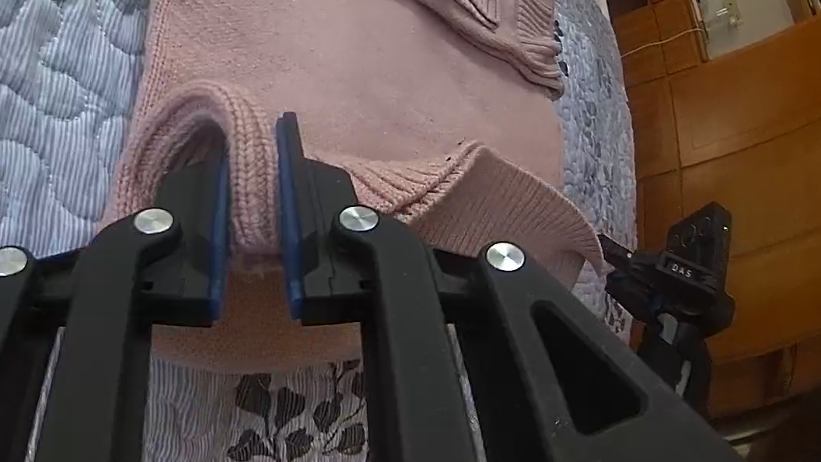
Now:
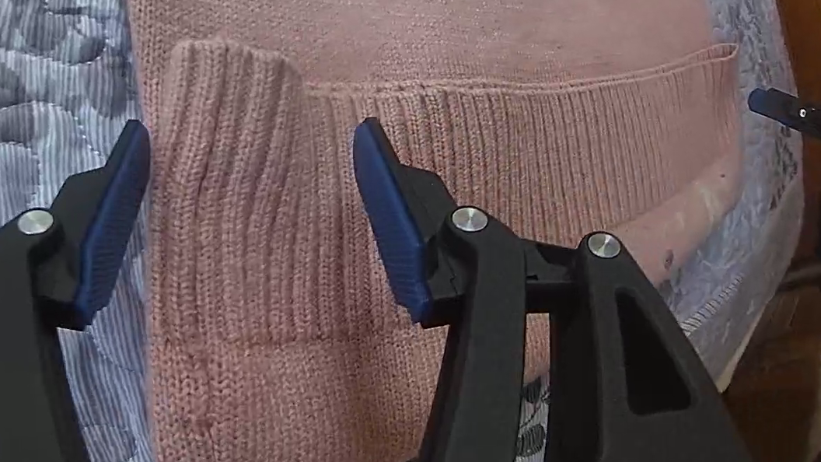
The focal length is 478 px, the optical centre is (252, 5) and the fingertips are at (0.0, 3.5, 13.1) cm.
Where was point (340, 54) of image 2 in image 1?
[282, 43]
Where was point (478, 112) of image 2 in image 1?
[359, 131]
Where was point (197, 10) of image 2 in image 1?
out of view
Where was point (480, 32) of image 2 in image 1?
[376, 78]
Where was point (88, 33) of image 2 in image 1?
out of view
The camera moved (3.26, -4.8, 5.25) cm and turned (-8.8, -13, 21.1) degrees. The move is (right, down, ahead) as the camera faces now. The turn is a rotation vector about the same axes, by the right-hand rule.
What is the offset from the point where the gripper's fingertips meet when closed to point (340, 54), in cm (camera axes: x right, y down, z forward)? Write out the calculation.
Same point in image 1: (282, 43)
Lens distortion: small
Without the rotation = (282, 43) rotated by (8.8, 13, -21.1) degrees = (391, -64)
Shift in y = -64 - 54 = -118 px
Pixels from centre = -64 - 5 = -69 px
Depth = (focal length * move down - pixels from centre * move ahead) / shift = (478 * (-4.8) - (-69) * 5.25) / (-118) = (-2294.4 - (-362.25)) / (-118) = -1932.15 / (-118) = 16.4 cm
Right of the camera = (x - centre x) * depth / focal length = (340 - 252) * 16.4 / 478 = 3.0 cm
Down from the camera = (y - centre y) * depth / focal length = (54 - 5) * 16.4 / 478 = 1.7 cm
From the fingertips = (right, down, depth) - fingertips = (3.0, 1.7, 16.4) - (0.0, 3.5, 13.1) = (3.0, -1.8, 3.3) cm
If I closed now, would that point be between the fingertips? no
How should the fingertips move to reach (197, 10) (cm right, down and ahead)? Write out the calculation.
Same point in image 1: out of view, so can't triangulate
Estimated depth ~ 14.9 cm
Right of the camera = (x - centre x) * depth / focal length = (197 - 252) * 14.9 / 478 = -1.7 cm
Down from the camera = (y - centre y) * depth / focal length = (10 - 5) * 14.9 / 478 = 0.2 cm
From the fingertips = (right, down, depth) - fingertips = (-1.7, 0.2, 14.9) - (0.0, 3.5, 13.1) = (-1.7, -3.3, 1.8) cm
If I closed now, would that point be between the fingertips? no
